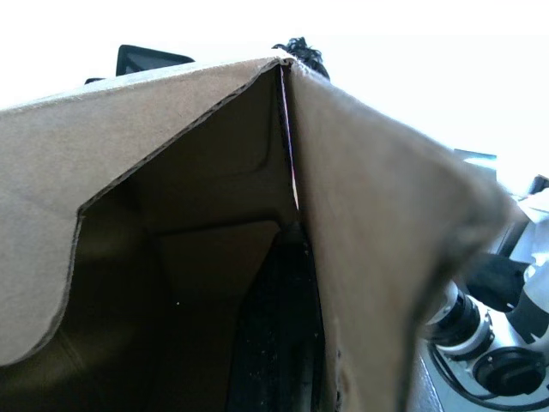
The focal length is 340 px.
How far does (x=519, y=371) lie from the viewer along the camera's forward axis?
0.30m

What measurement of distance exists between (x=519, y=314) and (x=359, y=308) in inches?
13.22

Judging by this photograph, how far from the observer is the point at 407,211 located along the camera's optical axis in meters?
0.05

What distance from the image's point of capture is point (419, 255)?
48 millimetres

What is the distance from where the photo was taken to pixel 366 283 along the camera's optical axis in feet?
0.21

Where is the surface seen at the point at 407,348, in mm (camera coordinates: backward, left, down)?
(-53, -21, 22)

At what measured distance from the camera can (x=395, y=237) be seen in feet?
0.18

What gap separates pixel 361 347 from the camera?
65mm

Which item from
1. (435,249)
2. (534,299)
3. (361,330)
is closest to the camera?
(435,249)

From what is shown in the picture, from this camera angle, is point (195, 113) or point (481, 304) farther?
point (481, 304)

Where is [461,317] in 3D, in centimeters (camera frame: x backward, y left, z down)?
(-31.2, -17.6, 10.4)

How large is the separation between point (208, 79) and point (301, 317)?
0.152 feet

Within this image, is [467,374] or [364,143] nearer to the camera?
[364,143]

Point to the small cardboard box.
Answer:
(215, 258)

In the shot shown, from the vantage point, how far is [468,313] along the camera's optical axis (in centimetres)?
31.2

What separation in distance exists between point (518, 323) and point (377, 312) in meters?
0.34

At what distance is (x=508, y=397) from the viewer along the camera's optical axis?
314 mm
